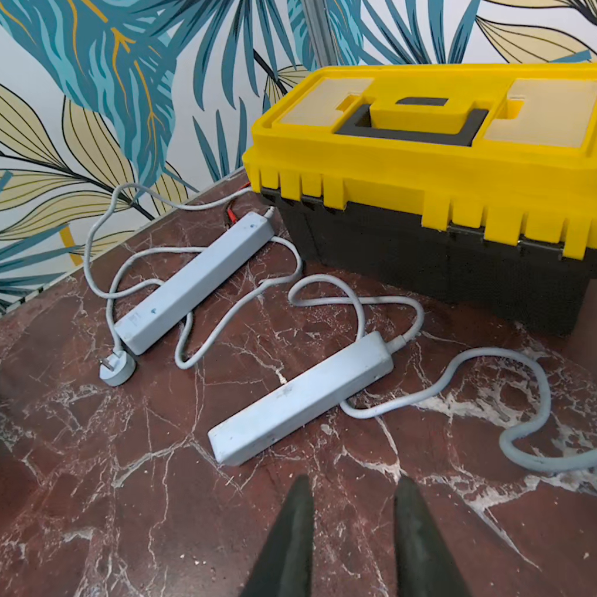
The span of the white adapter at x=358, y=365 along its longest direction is 0.172 m.
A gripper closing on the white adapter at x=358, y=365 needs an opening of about 0.038 m.
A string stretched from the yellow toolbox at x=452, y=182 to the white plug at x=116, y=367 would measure 0.419 m.
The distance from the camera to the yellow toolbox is 0.307 m.
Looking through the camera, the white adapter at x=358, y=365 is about 0.350 m away.
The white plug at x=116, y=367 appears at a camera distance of 0.459 m.
